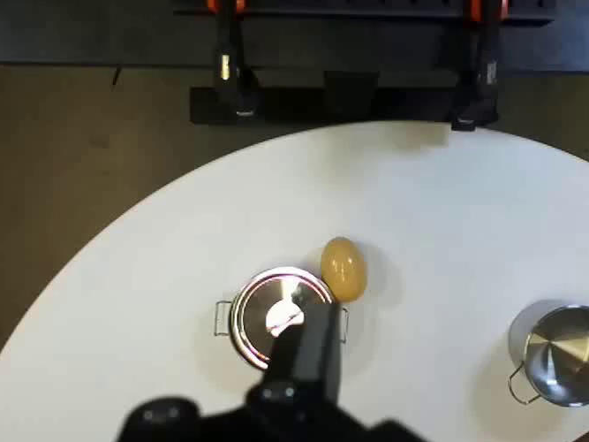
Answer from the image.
(1) From this photo, how wide is the egg?
Solution: approximately 4.2 cm
(2) What's the depth to the egg?
Solution: approximately 60.4 cm
(3) Tell me the actual length of the egg.
Solution: approximately 6.2 cm
